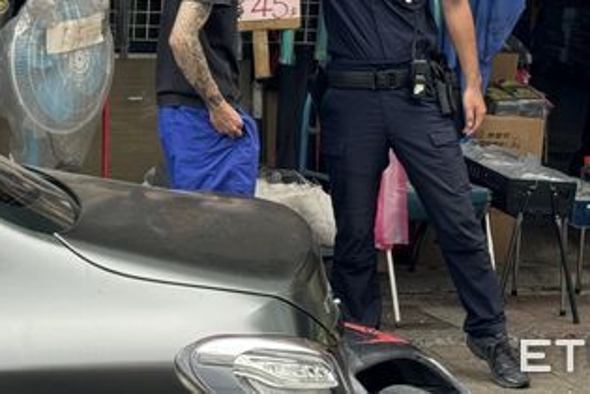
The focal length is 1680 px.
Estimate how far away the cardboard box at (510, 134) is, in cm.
778.9
